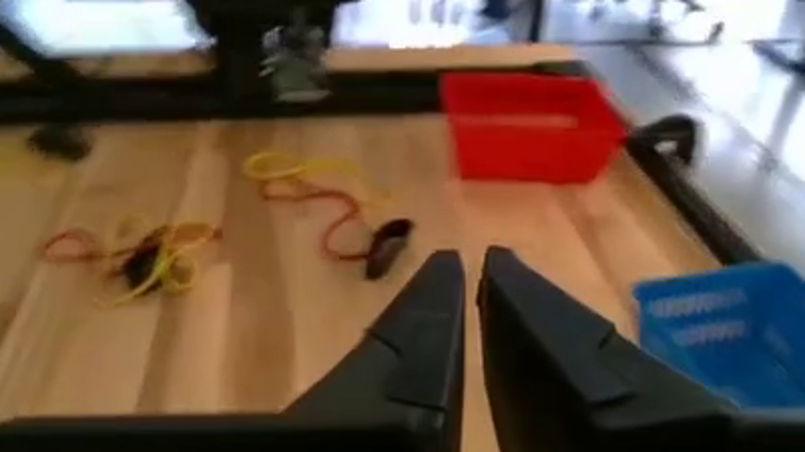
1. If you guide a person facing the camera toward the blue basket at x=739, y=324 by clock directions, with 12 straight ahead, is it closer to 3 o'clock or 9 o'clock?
9 o'clock
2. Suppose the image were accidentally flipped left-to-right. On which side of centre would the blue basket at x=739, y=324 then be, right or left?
left
